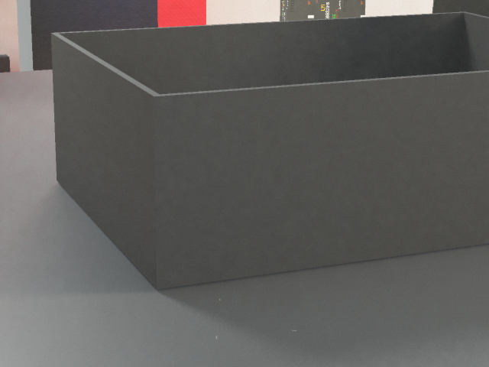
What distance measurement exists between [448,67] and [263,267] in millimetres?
393

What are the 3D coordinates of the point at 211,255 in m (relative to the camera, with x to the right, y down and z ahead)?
(-0.021, 0.045, 0.712)

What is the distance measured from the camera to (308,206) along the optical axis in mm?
729

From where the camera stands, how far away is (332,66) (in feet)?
3.27

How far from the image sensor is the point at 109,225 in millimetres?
793

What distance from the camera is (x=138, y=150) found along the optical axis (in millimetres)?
710

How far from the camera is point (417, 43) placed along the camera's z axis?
3.361 ft

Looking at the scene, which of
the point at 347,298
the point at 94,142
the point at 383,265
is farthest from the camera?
the point at 94,142

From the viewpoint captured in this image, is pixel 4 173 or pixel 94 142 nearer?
pixel 94 142

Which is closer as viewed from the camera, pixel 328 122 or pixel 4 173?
pixel 328 122

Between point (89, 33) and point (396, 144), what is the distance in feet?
0.95

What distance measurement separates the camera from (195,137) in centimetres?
68.7

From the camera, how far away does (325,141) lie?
0.72 m

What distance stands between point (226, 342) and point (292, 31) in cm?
40.8

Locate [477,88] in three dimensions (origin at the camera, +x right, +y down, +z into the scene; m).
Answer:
(0.153, -0.062, 0.755)

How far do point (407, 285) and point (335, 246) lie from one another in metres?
0.06

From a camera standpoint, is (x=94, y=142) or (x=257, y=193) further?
(x=94, y=142)

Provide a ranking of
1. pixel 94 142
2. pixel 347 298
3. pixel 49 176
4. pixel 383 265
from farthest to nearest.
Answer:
pixel 49 176, pixel 94 142, pixel 383 265, pixel 347 298

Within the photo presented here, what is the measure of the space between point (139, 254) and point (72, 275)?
0.04m

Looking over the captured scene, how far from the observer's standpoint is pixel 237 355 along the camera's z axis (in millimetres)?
616

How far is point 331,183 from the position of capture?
0.73 metres

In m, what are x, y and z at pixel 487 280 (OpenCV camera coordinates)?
(0.153, 0.062, 0.726)

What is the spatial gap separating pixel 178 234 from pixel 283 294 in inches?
2.91
